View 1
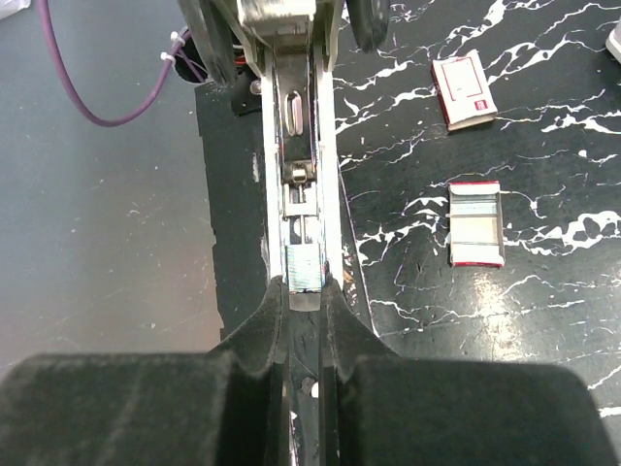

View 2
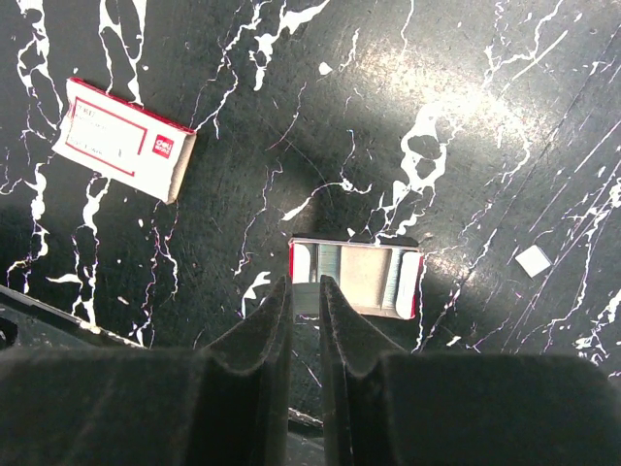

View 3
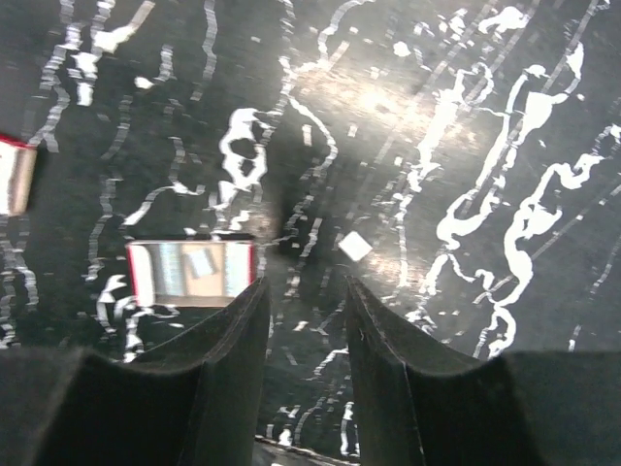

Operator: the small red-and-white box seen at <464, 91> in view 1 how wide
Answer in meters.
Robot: 0.041
